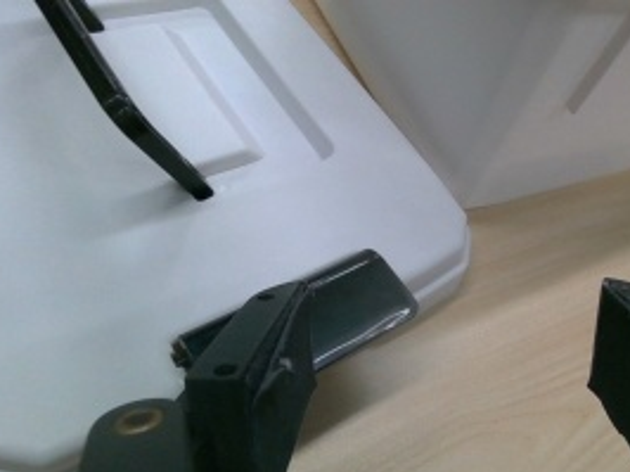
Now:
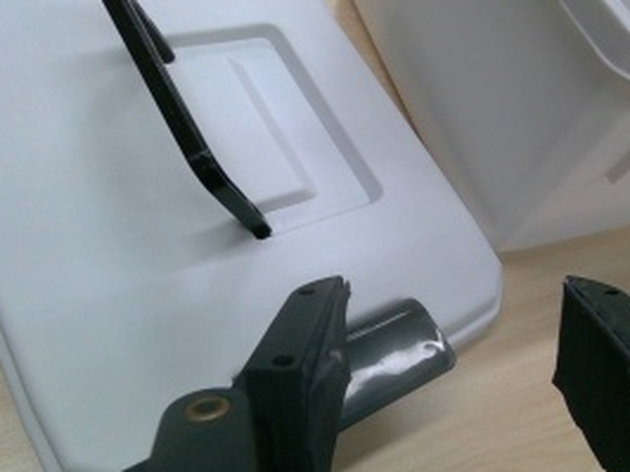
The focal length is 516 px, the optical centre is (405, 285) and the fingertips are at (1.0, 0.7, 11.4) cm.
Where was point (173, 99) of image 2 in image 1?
[90, 56]
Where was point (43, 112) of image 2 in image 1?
out of view
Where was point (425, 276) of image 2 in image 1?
[385, 230]
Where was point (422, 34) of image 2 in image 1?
out of view
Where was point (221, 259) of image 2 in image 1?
[157, 222]
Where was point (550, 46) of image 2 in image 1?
out of view
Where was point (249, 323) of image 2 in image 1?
[188, 283]
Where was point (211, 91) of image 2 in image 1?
[144, 57]
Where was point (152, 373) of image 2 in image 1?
[81, 344]
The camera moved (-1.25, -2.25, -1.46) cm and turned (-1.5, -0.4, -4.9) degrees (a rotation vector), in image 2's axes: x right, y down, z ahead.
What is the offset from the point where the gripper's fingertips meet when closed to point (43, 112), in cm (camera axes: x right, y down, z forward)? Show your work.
Same point in image 1: out of view, so can't triangulate
Depth ≈ 18.8 cm
Right of the camera = (x − centre x) × depth / focal length = (43 − 405) × 18.8 / 516 = -13.2 cm
Down from the camera = (y − centre y) × depth / focal length = (112 − 285) × 18.8 / 516 = -6.3 cm
Offset = (right, down, depth) − fingertips = (-13.2, -6.3, 18.8) − (1.0, 0.7, 11.4) = (-14.2, -7.0, 7.4) cm
Between the fingers? no
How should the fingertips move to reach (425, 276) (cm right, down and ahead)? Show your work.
Same point in image 1: (385, 230)
Lens distortion: small
Without the rotation = (385, 230) rotated by (1.5, 0.4, 4.9) degrees = (394, 215)
Disparity in y = 215 − 276 = -61 px
Pixels from centre = 215 − 285 = -70 px
Depth = (focal length × move down − pixels from centre × move ahead) / disparity = (516 × (-2.25) − (-70) × (-1.46)) / (-61) = (-1161 − 102.2) / (-61) = -1263.2 / (-61) = 20.7 cm
Right of the camera = (x − centre x) × depth / focal length = (425 − 405) × 20.7 / 516 = 0.8 cm
Down from the camera = (y − centre y) × depth / focal length = (276 − 285) × 20.7 / 516 = -0.4 cm
Offset = (right, down, depth) − fingertips = (0.8, -0.4, 20.7) − (1.0, 0.7, 11.4) = (-0.2, -1.1, 9.3) cm
Between the fingers? no
